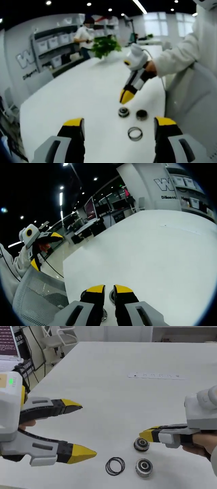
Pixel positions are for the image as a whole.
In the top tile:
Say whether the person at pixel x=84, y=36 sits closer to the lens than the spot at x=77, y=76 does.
No.
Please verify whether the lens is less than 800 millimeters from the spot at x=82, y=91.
Yes.
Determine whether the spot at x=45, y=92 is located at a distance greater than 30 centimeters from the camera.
Yes.
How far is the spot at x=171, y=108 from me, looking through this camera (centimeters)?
25.8
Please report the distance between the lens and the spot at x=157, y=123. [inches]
3.2
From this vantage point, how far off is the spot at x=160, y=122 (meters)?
0.081
